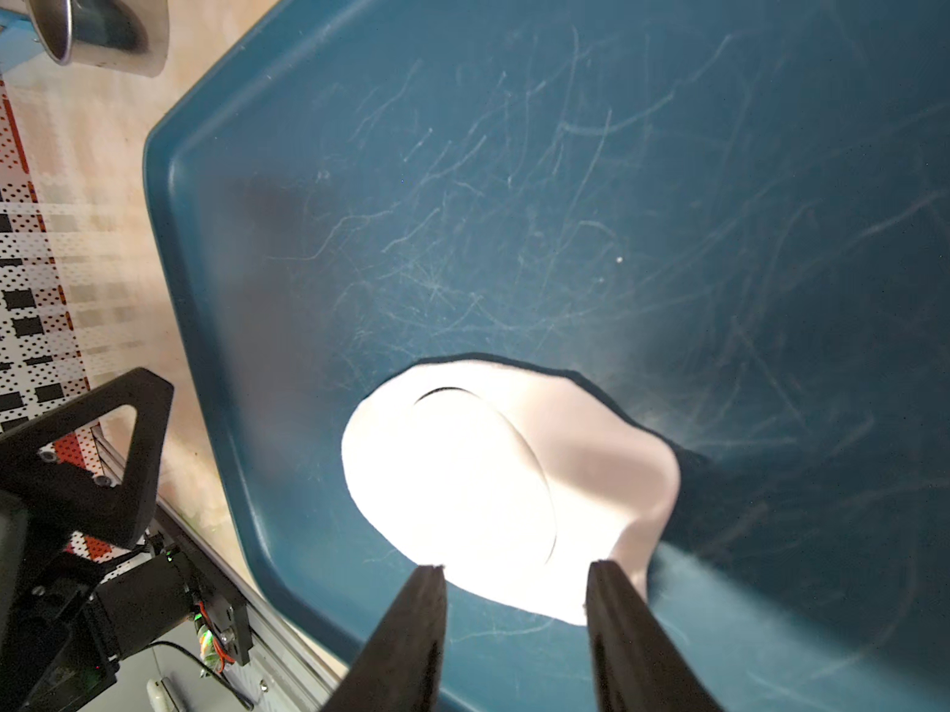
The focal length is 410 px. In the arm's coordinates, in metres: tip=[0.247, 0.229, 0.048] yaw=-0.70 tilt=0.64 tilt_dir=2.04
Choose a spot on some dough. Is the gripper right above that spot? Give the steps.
Dough: pixel (651, 482)
Going straight down, the gripper lands at: (574, 524)
Offset right in the picture ≈ 0.021 m
Offset up in the picture ≈ 0.019 m
Picture right, in the arm's axes = (cos(yaw), sin(yaw)) = (cos(-0.70), sin(-0.70)) = (0.765, -0.644)
Picture up, in the arm's axes = (-sin(yaw), cos(yaw)) = (0.644, 0.765)
Move = offset right · picture right + offset up · picture up = 0.021 · (0.765, -0.644) + 0.019 · (0.644, 0.765) = (0.028, 0.001) m
Target = tip + move = (0.247, 0.229) + (0.028, 0.001) = (0.275, 0.230) m
Length of the move = √(0.028² + 0.001²) = 0.028 m
Lined up (within 0.02 m)? 0.028 ≥ 0.02, so no
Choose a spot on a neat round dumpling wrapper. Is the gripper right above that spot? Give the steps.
Neat round dumpling wrapper: pixel (478, 482)
Going straight down, the gripper lands at: (574, 524)
Offset right in the picture ≈ -0.035 m
Offset up in the picture ≈ 0.002 m
Picture right, in the arm's axes = (cos(yaw), sin(yaw)) = (cos(-0.70), sin(-0.70)) = (0.765, -0.644)
Picture up, in the arm's axes = (-sin(yaw), cos(yaw)) = (0.644, 0.765)
Move = offset right · picture right + offset up · picture up = -0.035 · (0.765, -0.644) + 0.002 · (0.644, 0.765) = (-0.025, 0.024) m
Target = tip + move = (0.247, 0.229) + (-0.025, 0.024) = (0.222, 0.253) m
Length of the move = √((-0.025)² + 0.024²) = 0.035 m
Lined up (within 0.02 m)? 0.035 ≥ 0.02, so no
